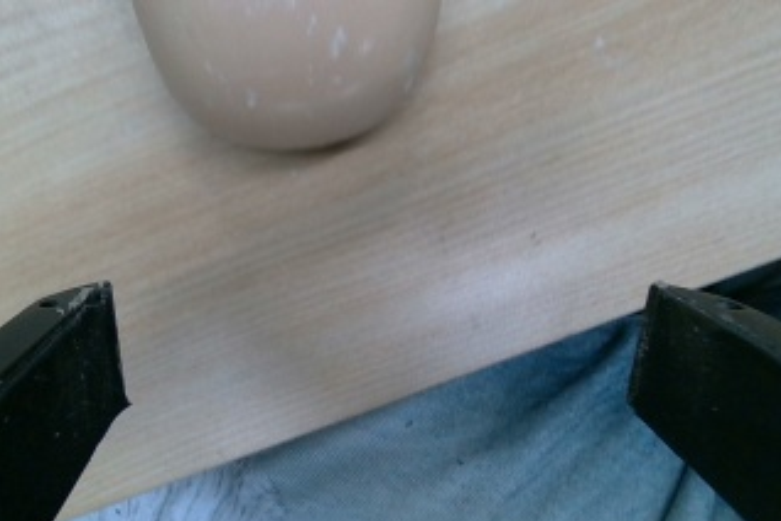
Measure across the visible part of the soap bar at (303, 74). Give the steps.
Actual span ≈ 4.8 cm
Edges: (160, 74), (416, 74)
Span in pixels = 416 − 160 = 256 px
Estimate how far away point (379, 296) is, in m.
0.13
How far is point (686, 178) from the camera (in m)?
0.13
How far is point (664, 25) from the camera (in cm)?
11.5
